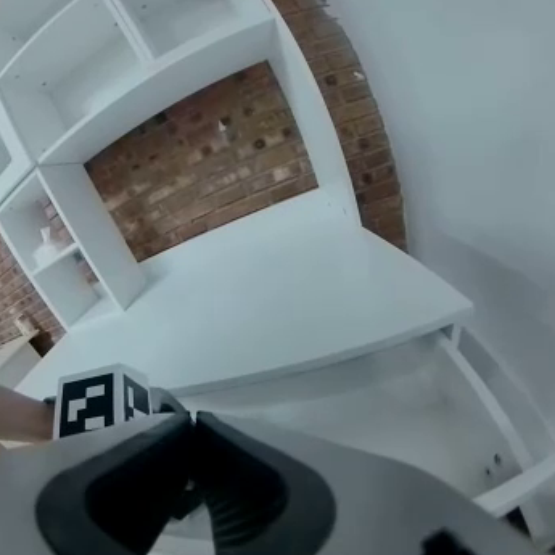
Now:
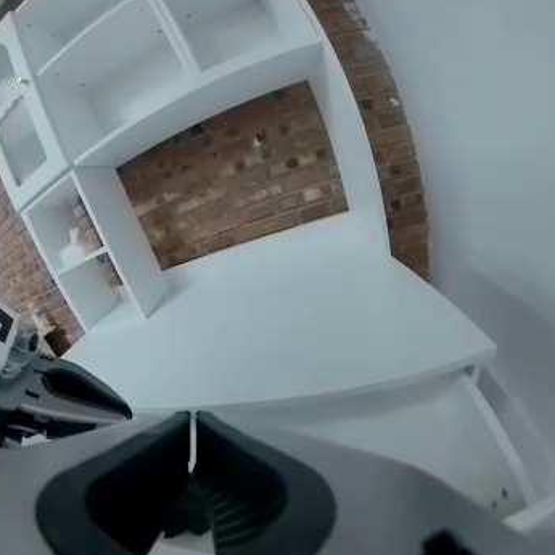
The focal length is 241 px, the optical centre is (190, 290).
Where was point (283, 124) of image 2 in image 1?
[247, 106]
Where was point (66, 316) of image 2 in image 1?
[49, 318]
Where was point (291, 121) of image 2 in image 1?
[255, 102]
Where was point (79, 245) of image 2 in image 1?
[52, 244]
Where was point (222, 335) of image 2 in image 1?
[196, 319]
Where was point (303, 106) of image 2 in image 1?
[265, 87]
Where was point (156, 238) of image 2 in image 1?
[130, 231]
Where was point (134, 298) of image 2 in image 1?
[110, 292]
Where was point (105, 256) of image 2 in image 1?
[78, 253]
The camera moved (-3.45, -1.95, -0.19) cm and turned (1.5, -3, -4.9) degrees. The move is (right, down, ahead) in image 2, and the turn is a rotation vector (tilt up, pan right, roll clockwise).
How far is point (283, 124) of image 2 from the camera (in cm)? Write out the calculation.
Same point in image 1: (247, 106)
Lens distortion: too large to triangulate
Depth: about 69.1 cm
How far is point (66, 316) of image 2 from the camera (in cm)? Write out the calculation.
Same point in image 1: (49, 318)
Lens distortion: too large to triangulate
Depth: about 134.0 cm
